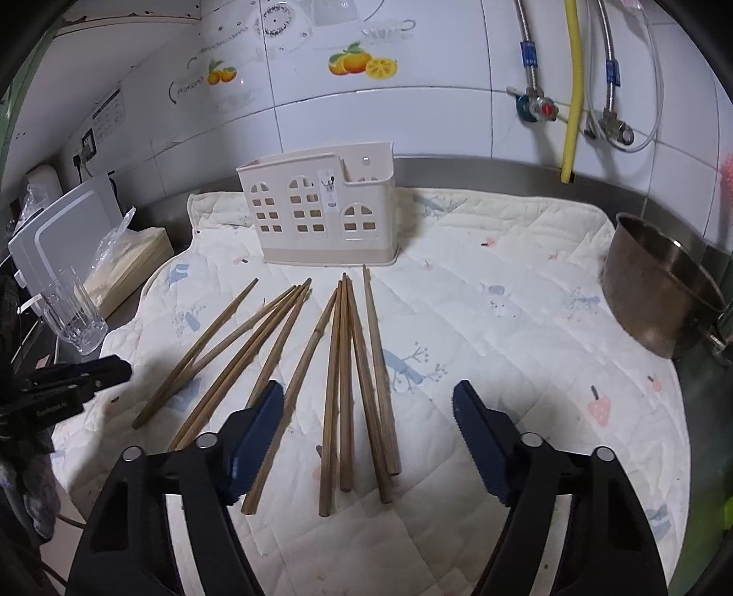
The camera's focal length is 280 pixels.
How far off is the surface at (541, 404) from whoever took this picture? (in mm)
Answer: 178
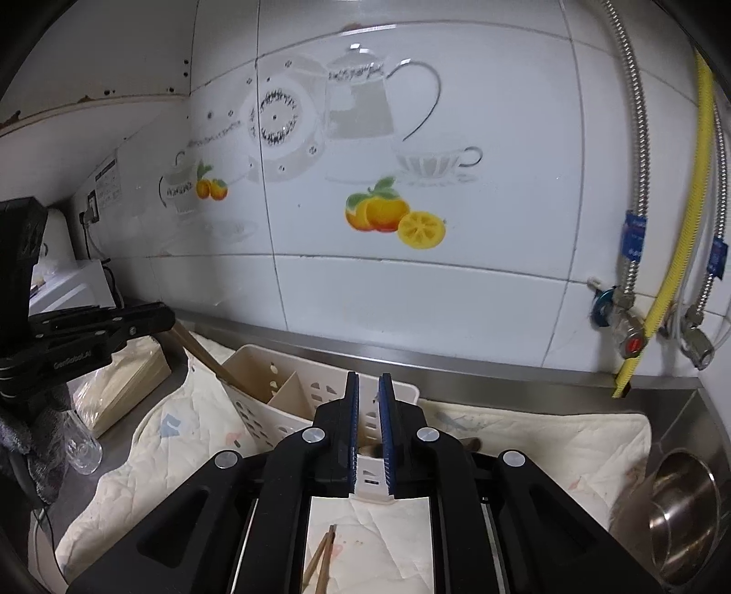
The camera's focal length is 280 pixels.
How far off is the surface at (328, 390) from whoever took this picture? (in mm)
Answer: 280
